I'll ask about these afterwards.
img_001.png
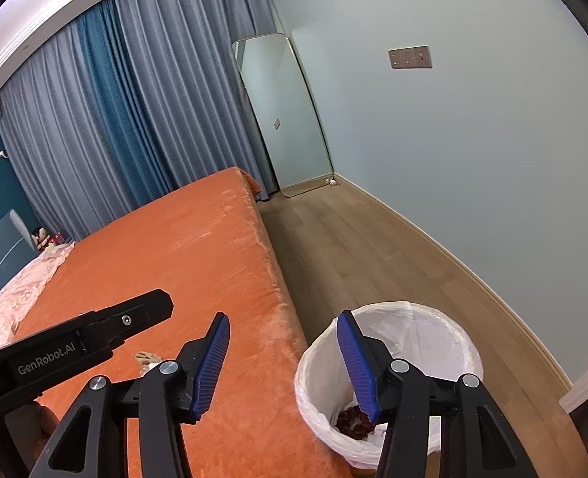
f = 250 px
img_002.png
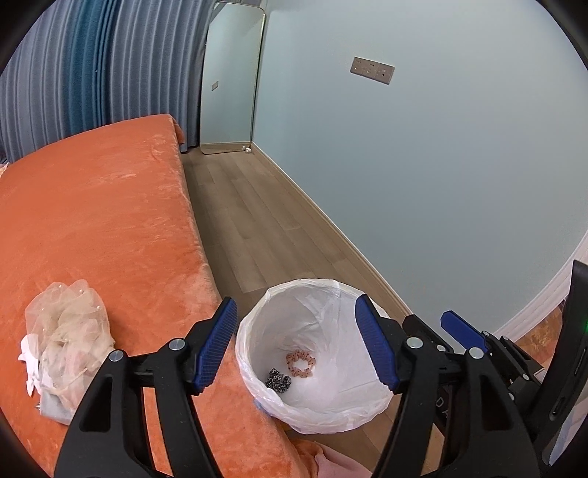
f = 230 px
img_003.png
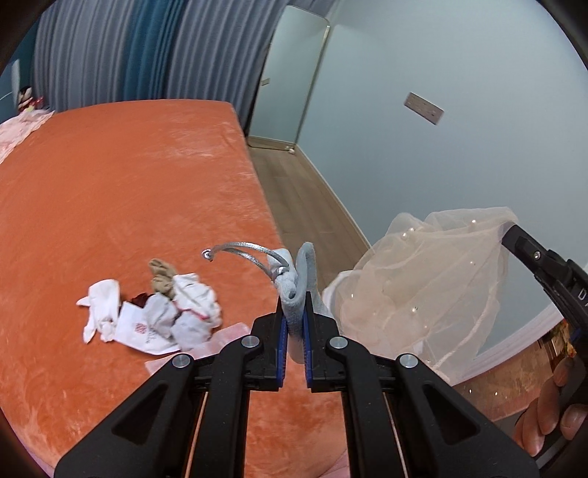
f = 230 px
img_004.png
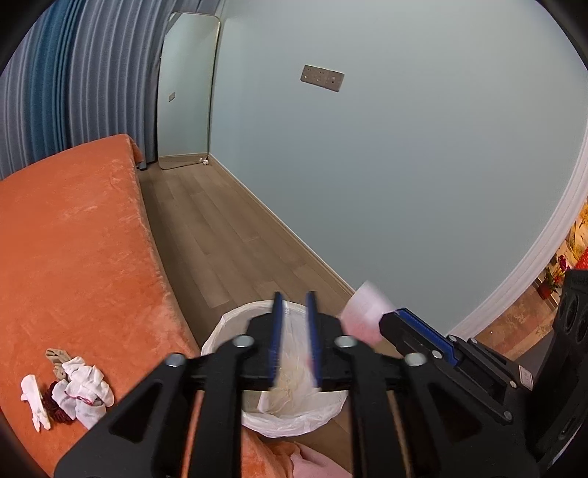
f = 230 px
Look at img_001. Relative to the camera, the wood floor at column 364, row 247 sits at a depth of 135 cm.
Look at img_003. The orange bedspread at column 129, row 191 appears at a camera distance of 48 cm.
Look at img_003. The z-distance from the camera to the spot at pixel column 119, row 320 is 25 cm.
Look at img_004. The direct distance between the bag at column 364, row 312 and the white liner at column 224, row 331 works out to 29 cm.
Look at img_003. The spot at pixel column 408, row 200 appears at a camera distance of 109 cm.
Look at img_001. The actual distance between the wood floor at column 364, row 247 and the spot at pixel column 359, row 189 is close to 61 cm.
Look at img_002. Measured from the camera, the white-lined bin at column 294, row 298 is 38 cm away.
